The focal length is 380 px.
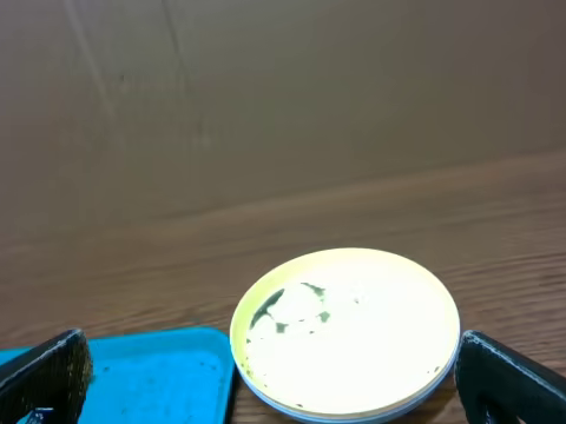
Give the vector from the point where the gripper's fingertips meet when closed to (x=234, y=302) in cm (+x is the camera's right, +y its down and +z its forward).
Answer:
(-5.0, 6.4, 32.1)

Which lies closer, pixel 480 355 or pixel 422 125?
pixel 480 355

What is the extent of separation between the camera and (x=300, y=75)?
0.55 meters

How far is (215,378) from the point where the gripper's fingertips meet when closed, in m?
0.25

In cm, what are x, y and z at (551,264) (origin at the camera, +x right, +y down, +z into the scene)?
(25.1, 4.9, 36.3)

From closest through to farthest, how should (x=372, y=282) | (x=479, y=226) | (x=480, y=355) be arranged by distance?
(x=480, y=355) → (x=372, y=282) → (x=479, y=226)

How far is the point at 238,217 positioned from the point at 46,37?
1.268 feet

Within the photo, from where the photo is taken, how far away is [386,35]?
20.40 inches

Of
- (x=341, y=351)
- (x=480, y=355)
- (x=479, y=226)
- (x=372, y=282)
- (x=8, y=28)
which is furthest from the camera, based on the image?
(x=8, y=28)

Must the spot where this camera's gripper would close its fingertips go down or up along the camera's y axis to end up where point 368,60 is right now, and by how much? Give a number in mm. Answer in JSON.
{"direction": "up", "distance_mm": 246}

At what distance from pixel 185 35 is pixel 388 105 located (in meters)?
0.31

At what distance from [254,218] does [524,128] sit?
0.42 m

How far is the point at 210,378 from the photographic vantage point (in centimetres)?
32.1

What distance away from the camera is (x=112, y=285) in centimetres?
49.9

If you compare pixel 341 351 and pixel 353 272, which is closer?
pixel 341 351

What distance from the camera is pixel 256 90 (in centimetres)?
56.4

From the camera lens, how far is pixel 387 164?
604mm

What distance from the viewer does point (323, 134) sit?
0.59 m

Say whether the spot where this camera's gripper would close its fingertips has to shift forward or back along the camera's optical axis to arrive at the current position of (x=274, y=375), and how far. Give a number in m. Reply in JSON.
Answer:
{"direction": "forward", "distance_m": 0.210}

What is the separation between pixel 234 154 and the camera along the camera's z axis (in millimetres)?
613

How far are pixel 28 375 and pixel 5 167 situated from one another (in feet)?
2.38

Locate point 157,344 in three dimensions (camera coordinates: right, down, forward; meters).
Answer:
(-0.121, 0.127, 0.363)

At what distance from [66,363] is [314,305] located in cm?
29.1

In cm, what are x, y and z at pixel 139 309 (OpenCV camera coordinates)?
(-16.7, 11.3, 44.0)

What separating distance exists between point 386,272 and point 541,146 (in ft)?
1.26

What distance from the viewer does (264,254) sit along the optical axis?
48.7 centimetres

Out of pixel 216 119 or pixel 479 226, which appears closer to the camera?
pixel 479 226
